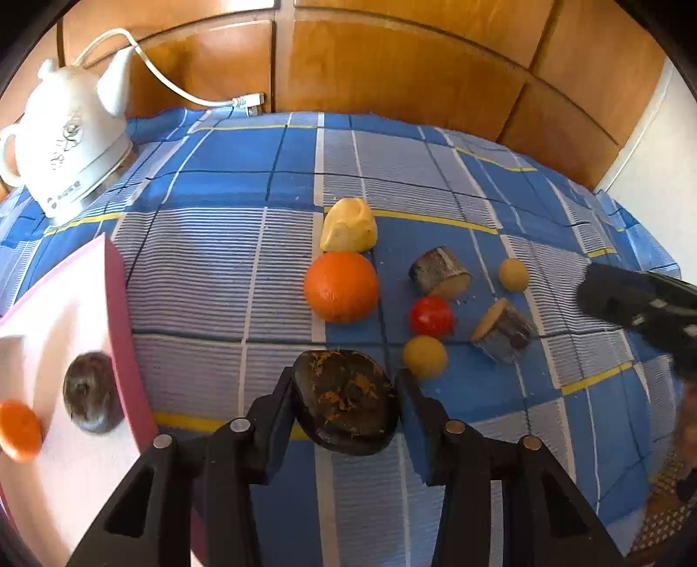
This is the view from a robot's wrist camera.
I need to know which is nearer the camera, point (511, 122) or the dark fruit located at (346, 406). the dark fruit located at (346, 406)
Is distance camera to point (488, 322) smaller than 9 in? yes
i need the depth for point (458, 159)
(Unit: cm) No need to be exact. 28 cm
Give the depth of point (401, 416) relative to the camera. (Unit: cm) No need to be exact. 10 cm
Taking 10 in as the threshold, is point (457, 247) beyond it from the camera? no
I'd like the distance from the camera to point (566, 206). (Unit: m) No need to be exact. 0.27 m
